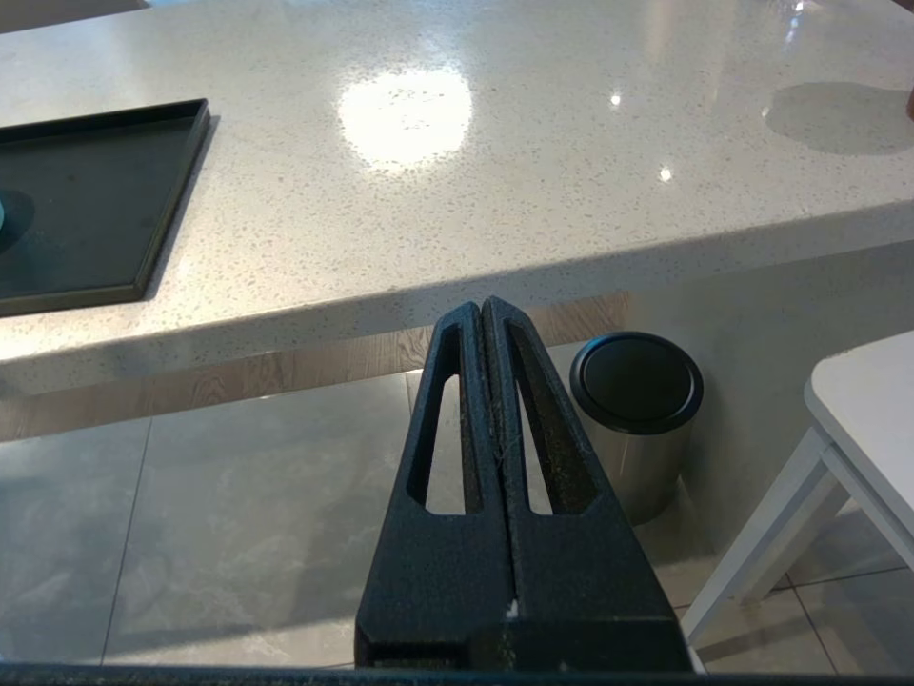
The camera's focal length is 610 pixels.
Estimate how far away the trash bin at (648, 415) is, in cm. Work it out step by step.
Real span ~ 26.5 cm
Endpoints: (610, 334), (678, 476)
Apparent span = sqrt((678 - 610)**2 + (476 - 334)**2) = 157 px
Depth = focal length * real span / apparent span = 610 * 26.5 / 157 = 103.0 cm
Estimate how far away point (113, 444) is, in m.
1.359
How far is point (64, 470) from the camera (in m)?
1.332
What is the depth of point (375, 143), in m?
0.505
